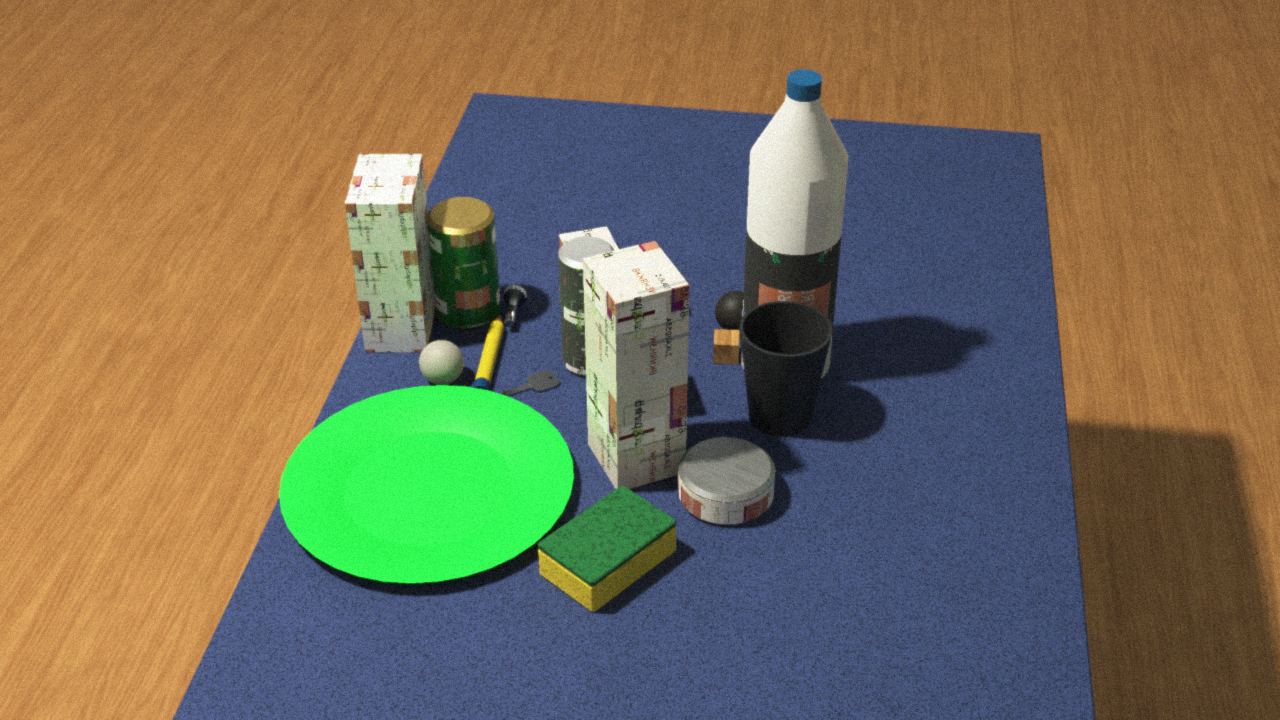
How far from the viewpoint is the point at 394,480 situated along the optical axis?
4.698ft

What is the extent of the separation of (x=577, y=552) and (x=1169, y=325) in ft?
5.555

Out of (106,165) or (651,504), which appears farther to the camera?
(106,165)

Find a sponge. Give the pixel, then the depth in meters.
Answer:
(607, 547), 1.319 meters

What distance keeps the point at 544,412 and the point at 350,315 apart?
128.6cm

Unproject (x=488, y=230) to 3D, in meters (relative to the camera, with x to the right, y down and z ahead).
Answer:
(-0.148, -0.126, 1.556)

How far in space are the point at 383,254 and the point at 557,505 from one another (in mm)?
309

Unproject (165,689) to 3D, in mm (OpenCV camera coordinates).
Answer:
(-618, 429, 2079)

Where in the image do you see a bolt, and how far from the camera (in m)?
[513, 301], 1.626 m

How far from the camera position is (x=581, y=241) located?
150.2cm

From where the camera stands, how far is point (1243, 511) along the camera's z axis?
7.681 ft

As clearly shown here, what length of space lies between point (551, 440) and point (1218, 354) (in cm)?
157.2

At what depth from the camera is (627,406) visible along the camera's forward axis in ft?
4.488

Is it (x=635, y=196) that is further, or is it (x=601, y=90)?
(x=601, y=90)

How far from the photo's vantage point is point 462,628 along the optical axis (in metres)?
1.297

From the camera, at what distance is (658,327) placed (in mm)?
1330

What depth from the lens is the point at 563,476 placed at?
4.660 ft

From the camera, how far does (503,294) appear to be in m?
1.637

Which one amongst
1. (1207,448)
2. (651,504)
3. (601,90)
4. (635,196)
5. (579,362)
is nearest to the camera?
(651,504)
